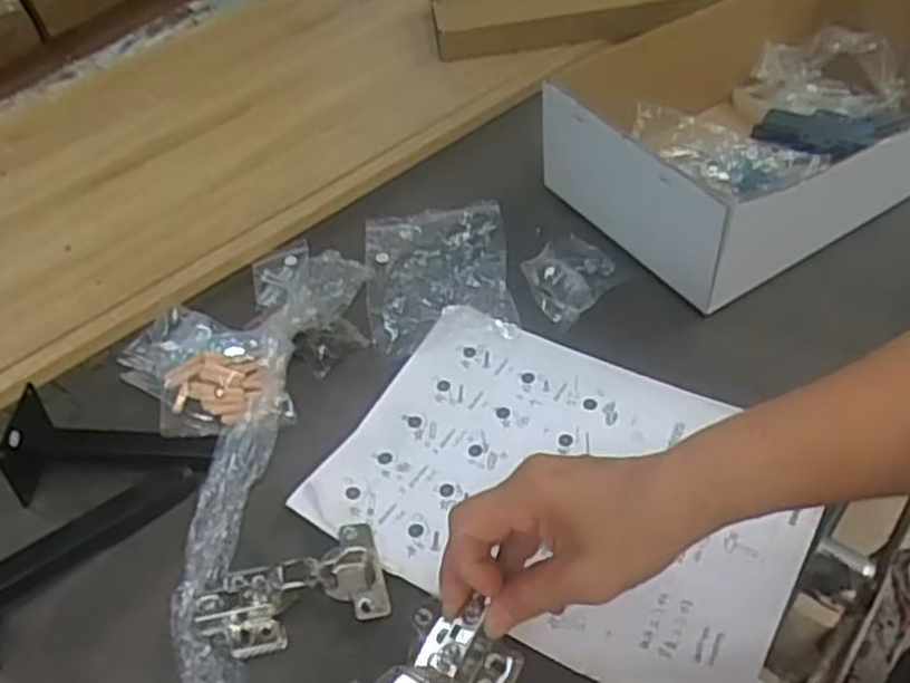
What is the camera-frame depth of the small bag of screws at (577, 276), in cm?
61.9
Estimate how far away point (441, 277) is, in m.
0.64
